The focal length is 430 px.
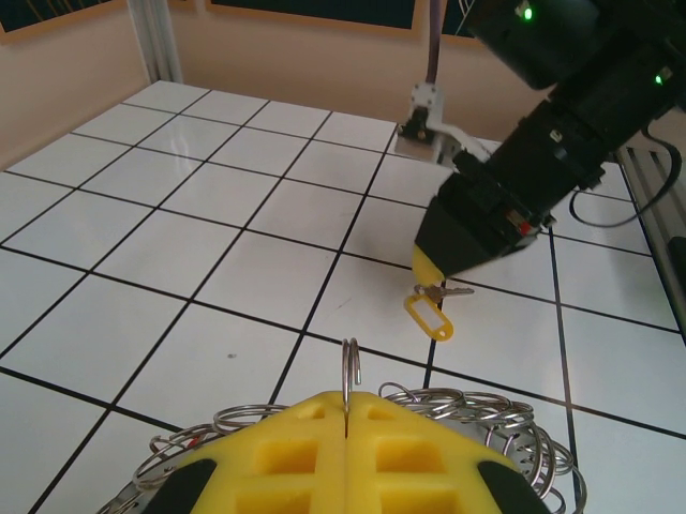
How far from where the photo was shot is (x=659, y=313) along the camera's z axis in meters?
0.367

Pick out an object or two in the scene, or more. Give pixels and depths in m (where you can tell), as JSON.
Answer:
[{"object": "small silver key", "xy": [452, 290], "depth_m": 0.370}, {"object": "keyring", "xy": [472, 411]}]

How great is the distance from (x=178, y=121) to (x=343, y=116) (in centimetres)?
23.2

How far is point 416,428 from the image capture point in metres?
0.074

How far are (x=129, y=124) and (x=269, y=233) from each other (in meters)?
0.307

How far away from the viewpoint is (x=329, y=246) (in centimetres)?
41.0

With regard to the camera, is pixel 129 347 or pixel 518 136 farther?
pixel 129 347

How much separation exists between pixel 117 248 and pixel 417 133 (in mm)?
289

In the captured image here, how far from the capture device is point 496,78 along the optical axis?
22.93 inches

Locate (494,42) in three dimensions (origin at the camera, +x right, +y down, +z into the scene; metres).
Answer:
(0.086, -0.122, 0.236)

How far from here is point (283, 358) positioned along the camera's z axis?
0.316 metres

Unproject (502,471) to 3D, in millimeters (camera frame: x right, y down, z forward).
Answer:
(24, 31, 61)

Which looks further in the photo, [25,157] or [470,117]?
[470,117]

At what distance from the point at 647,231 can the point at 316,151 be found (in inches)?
15.25

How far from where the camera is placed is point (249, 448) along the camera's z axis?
6.9 cm

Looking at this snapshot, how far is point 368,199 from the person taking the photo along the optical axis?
46.9cm

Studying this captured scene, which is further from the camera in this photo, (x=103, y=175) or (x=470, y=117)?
(x=470, y=117)

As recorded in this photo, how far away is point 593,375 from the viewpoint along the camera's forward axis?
1.040 feet
